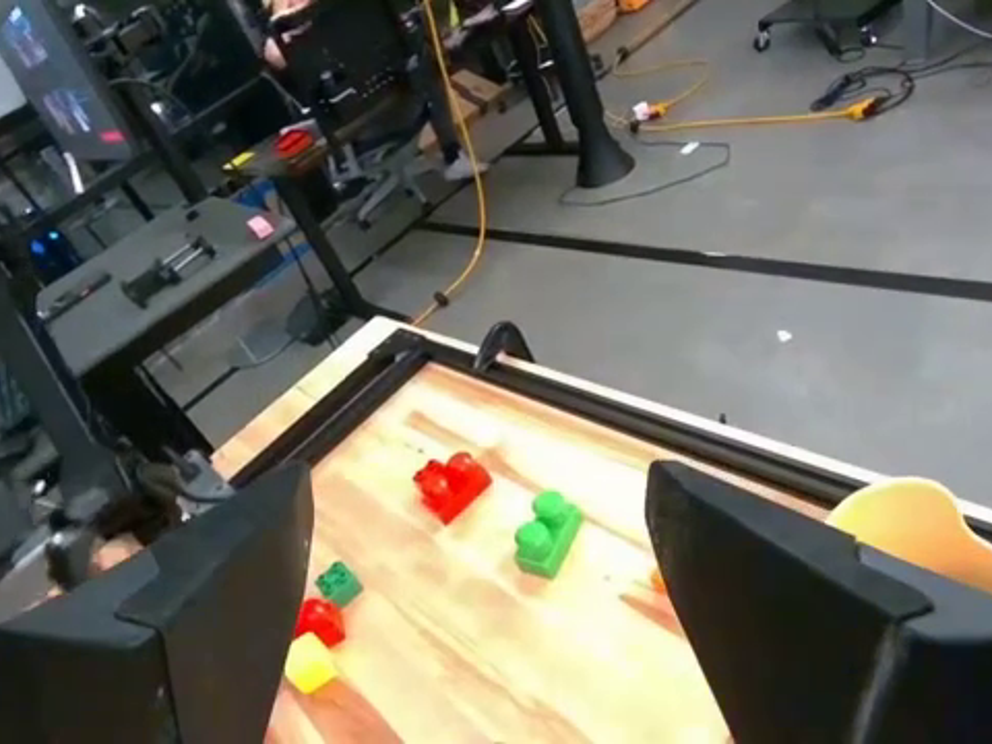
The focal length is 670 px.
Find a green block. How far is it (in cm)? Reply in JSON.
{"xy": [546, 536], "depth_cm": 53.3}
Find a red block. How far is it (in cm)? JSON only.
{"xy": [455, 482], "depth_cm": 63.3}
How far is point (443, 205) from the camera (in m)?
3.748
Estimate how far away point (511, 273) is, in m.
2.845
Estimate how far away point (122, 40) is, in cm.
115.9
